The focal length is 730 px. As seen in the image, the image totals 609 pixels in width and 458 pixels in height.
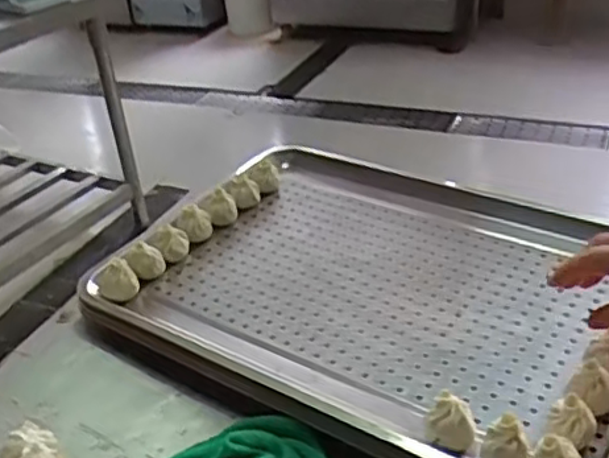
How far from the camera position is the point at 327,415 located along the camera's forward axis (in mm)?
604

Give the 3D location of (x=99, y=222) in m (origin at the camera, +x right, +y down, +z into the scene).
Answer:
(-0.679, -0.022, 2.416)

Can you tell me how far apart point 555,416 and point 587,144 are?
7.376 feet

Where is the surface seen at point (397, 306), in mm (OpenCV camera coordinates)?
(93, 78, 738)

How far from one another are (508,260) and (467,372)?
0.18 metres

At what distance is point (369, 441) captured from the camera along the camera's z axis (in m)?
0.58

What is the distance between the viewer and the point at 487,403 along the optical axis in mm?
623

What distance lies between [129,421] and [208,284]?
0.18 m

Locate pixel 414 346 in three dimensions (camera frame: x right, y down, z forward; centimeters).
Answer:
(10.3, 11.0, 68.9)

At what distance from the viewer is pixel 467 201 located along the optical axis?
34.65 inches

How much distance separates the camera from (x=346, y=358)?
680 millimetres

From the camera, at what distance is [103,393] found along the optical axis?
0.70 metres

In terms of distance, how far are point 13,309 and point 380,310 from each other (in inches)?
60.72

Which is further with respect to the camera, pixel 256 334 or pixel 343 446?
pixel 256 334

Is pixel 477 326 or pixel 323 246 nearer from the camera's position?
pixel 477 326

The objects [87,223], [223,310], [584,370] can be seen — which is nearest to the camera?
[584,370]

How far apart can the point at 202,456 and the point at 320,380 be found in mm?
128

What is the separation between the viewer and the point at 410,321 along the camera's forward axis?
71.8cm

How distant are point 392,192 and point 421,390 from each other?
0.33 meters

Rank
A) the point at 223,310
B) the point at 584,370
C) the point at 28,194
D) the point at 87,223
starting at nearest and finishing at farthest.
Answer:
1. the point at 584,370
2. the point at 223,310
3. the point at 87,223
4. the point at 28,194

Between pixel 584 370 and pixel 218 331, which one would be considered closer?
pixel 584 370

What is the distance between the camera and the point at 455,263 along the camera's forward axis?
79.7cm

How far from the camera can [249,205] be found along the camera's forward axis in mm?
911
